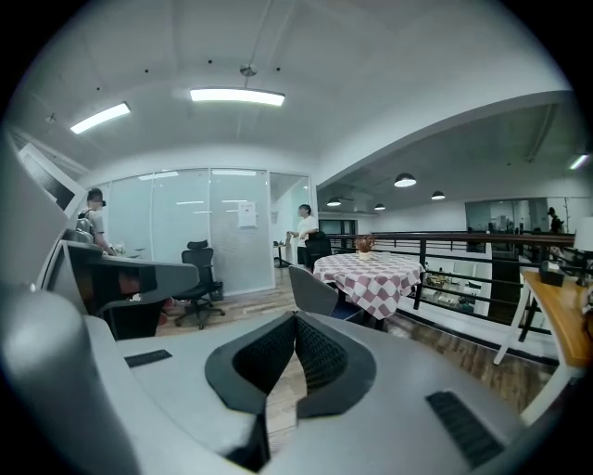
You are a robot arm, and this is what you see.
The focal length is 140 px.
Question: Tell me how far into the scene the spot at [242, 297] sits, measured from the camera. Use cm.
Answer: 236.5 centimeters.

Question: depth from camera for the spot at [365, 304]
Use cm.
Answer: 84.2 centimeters.

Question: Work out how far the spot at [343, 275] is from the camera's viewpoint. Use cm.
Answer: 96.1 centimeters.

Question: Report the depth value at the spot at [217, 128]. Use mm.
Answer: 2173 millimeters.

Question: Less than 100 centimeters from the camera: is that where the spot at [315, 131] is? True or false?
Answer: False.

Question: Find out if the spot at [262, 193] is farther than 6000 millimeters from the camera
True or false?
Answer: False.

